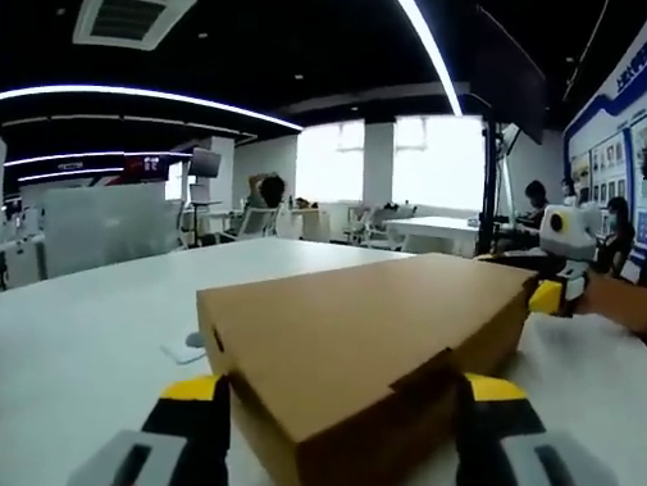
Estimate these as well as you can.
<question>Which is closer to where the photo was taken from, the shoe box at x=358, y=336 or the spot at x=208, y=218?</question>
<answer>The shoe box at x=358, y=336.</answer>
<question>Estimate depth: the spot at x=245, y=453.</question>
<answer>13 cm.</answer>
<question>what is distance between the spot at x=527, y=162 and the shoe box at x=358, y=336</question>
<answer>501 cm.</answer>
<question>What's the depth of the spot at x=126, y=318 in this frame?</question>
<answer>31 cm.</answer>
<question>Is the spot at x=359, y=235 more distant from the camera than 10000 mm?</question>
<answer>No.</answer>
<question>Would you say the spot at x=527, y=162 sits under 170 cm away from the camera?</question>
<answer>No.</answer>
